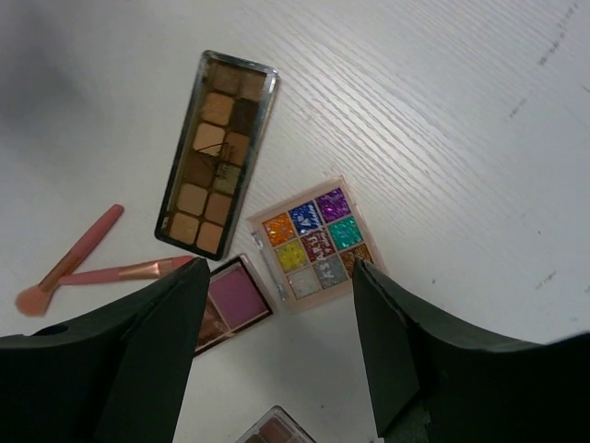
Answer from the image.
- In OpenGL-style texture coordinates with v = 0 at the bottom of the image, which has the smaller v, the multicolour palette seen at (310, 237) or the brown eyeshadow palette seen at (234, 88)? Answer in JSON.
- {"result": "the multicolour palette"}
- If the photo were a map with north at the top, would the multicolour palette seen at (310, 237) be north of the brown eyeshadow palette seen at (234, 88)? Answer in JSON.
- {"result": "no"}
